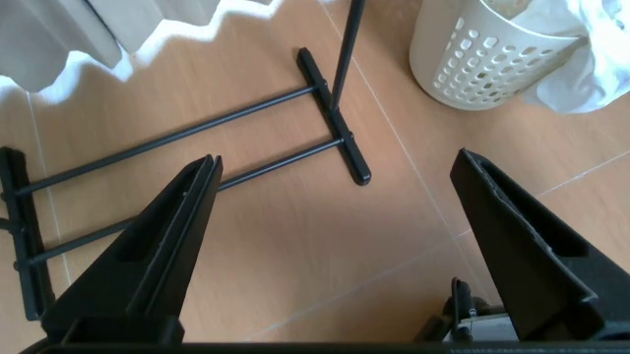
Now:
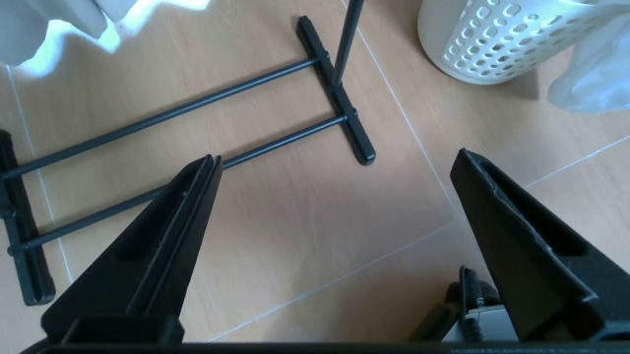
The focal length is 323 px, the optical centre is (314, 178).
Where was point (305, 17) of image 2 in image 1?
[305, 48]
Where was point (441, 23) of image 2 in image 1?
[430, 54]
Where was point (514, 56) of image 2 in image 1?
[497, 83]
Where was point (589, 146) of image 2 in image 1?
[575, 168]
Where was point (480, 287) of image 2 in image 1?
[473, 300]
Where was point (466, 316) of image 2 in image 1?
[458, 325]
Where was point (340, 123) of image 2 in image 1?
[337, 145]
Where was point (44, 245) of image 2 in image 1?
[49, 260]
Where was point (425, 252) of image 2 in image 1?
[421, 270]
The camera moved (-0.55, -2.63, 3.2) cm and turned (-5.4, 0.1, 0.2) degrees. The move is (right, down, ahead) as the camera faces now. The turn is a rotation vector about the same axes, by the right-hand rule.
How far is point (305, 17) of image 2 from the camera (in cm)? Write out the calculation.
In image 1: (305, 48)
Lens distortion: small
Without the rotation = (305, 48) rotated by (5.4, -0.1, -0.2) degrees = (303, 11)
Parallax in y = 11 - 17 = -6 px, too small to triangulate
Estimated depth ~ 81.8 cm
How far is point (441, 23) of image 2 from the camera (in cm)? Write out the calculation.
In image 1: (430, 54)
Lens distortion: small
Without the rotation = (430, 54) rotated by (5.4, -0.1, -0.2) degrees = (434, 17)
Parallax in x = 434 - 441 = -7 px, too small to triangulate
Estimated depth ~ 71.8 cm
